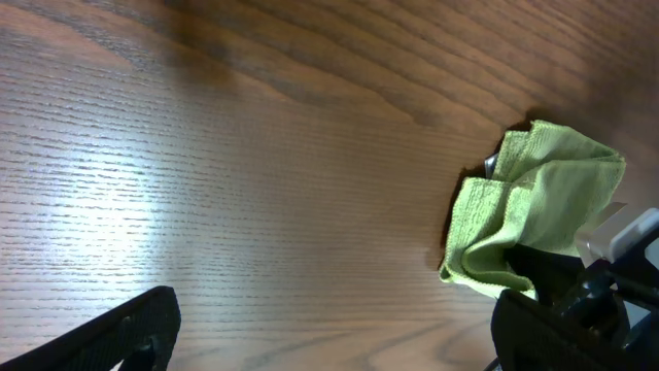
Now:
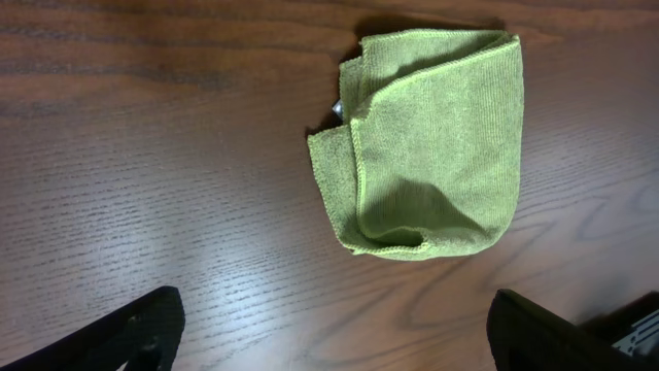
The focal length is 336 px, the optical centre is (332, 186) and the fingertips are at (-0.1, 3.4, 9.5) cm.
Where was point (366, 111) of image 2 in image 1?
[531, 184]
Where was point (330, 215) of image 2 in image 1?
[448, 244]
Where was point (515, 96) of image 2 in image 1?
[607, 202]
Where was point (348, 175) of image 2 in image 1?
[478, 219]
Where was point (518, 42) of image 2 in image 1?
[624, 164]
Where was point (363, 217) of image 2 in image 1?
[470, 255]
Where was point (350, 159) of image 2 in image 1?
[489, 209]
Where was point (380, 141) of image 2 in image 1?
[519, 208]
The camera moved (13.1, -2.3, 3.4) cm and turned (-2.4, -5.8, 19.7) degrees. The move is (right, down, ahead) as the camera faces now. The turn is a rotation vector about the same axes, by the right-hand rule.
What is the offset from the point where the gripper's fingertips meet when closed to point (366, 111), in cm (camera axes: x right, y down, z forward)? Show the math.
In image 1: (531, 184)
Lens distortion: small
With the camera's turn undone = (531, 184) rotated by (2.4, 5.8, -19.7) degrees = (565, 92)
Disparity in x = 565 - 366 = 199 px
Pixels from centre = 565 - 332 = 233 px
Depth = (focal length × move right - pixels from centre × move ahead) / disparity = (336 × 13.1 - 233 × 3.4) / 199 = (4401.6 - 792.2) / 199 = 3609.4 / 199 = 18.1 cm
Right of the camera = (x - centre x) × depth / focal length = (366 - 332) × 18.1 / 336 = 1.8 cm
Down from the camera = (y - centre y) × depth / focal length = (111 - 186) × 18.1 / 336 = -4.0 cm
Offset = (right, down, depth) - fingertips = (1.8, -4.0, 18.1) - (-0.1, 3.4, 9.5) = (1.9, -7.4, 8.6) cm
Between the fingers? no
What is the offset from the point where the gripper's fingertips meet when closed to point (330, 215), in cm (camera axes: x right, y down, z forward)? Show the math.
In image 1: (448, 244)
Lens distortion: small
With the camera's turn undone = (448, 244) rotated by (2.4, 5.8, -19.7) degrees = (498, 182)
Disparity in x = 498 - 330 = 168 px
Pixels from centre = 498 - 332 = 166 px
Depth = (focal length × move right - pixels from centre × move ahead) / disparity = (336 × 13.1 - 166 × 3.4) / 168 = (4401.6 - 564.4) / 168 = 3837.2 / 168 = 22.8 cm
Right of the camera = (x - centre x) × depth / focal length = (330 - 332) × 22.8 / 336 = -0.1 cm
Down from the camera = (y - centre y) × depth / focal length = (215 - 186) × 22.8 / 336 = 2.0 cm
Offset = (right, down, depth) - fingertips = (-0.1, 2.0, 22.8) - (-0.1, 3.4, 9.5) = (0.0, -1.4, 13.3) cm
Between the fingers? no
